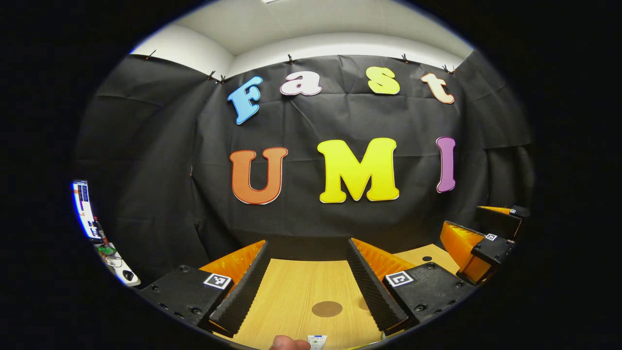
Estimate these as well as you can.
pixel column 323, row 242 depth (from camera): 25.9 inches
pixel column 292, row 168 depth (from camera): 26.7 inches
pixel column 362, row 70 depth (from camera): 26.1 inches
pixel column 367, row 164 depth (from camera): 25.3 inches
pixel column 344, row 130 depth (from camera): 25.7 inches
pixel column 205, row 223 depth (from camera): 26.5 inches
